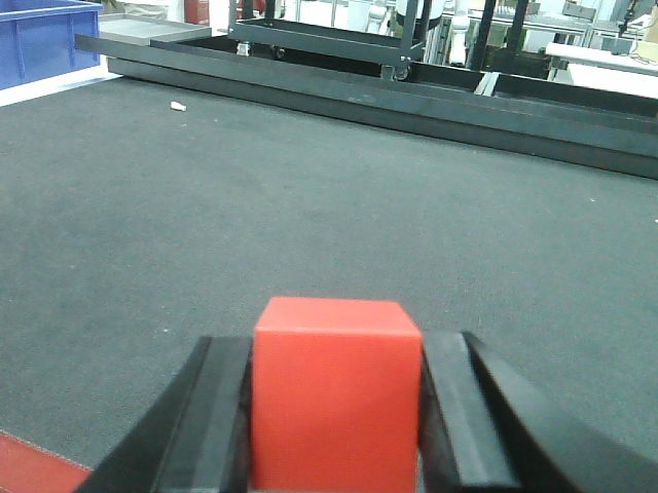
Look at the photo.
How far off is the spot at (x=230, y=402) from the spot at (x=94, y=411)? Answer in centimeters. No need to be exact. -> Around 35cm
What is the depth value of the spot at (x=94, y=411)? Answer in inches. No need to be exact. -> Around 15in
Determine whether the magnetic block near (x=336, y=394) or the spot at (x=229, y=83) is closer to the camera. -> The magnetic block near (x=336, y=394)
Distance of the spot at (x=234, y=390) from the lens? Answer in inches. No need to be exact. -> Around 4in
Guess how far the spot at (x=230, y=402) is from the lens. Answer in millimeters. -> Around 88mm
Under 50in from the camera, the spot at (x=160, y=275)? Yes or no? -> Yes
